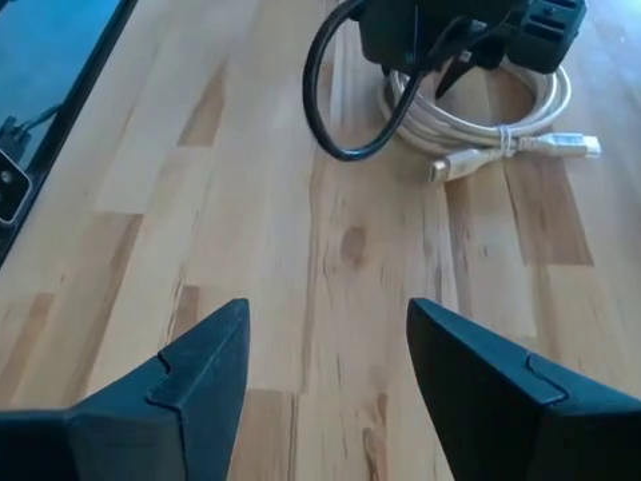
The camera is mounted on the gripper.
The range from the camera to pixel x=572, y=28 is 27.3 centimeters.
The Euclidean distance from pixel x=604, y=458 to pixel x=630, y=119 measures 39.0 centimeters.
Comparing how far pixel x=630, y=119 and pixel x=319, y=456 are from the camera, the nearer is pixel x=319, y=456.
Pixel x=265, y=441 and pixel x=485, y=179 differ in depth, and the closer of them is pixel x=265, y=441.
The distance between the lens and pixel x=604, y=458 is 5.0 centimeters.
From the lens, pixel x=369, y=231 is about 30.5 centimeters away.
